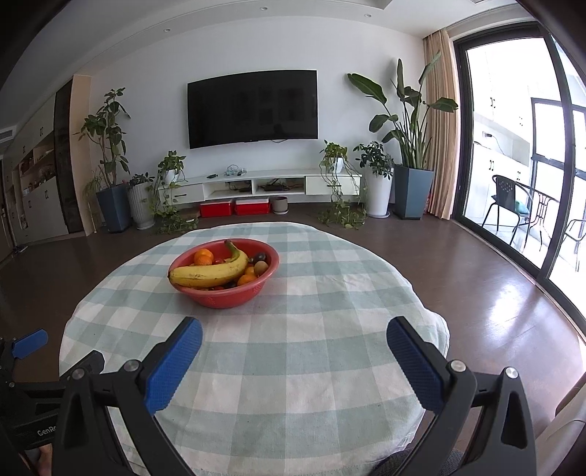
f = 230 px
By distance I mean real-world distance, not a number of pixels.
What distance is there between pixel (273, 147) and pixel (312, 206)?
0.76 meters
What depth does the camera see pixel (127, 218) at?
2.07 meters
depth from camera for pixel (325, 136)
2.05 meters
